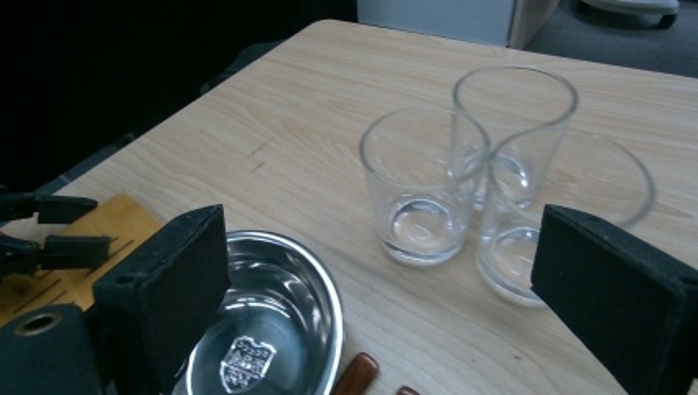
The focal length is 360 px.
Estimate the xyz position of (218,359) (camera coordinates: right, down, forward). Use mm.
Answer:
(-80, 100, 220)

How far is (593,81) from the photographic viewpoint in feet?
1.176

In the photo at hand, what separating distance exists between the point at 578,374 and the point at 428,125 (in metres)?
0.165

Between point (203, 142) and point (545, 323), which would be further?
point (203, 142)

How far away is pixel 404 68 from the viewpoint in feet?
1.403

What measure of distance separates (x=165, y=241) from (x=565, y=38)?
1.874m

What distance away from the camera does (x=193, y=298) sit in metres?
0.074

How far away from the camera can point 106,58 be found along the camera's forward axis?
1122 mm

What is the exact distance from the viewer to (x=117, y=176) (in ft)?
1.198

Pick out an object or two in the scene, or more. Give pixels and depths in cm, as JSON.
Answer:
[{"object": "bowl", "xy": [264, 328], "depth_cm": 22.8}]

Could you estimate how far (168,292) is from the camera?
0.065 m

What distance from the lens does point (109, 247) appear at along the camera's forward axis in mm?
287

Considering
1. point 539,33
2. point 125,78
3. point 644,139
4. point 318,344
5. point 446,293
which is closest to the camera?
point 318,344

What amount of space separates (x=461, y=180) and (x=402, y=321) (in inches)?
3.84

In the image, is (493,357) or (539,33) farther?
(539,33)

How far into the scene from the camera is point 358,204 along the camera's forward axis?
0.960ft

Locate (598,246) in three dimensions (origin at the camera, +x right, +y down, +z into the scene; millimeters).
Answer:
(51, 10, 73)

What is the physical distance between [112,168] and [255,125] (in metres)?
0.156
